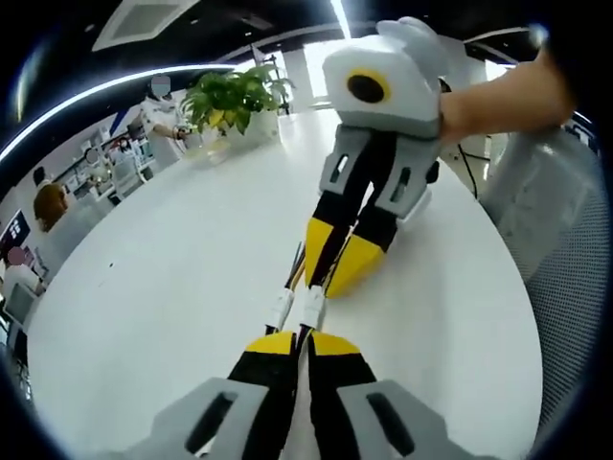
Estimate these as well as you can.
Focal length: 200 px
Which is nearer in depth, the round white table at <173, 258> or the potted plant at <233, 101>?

the round white table

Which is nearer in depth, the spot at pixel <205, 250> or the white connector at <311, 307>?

the white connector at <311, 307>

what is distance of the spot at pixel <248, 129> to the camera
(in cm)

roughly 56.4 centimeters

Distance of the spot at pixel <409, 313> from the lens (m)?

roughly 0.127 meters

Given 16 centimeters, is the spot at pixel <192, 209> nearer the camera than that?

no

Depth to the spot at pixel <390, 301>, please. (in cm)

roughly 13.9 centimeters

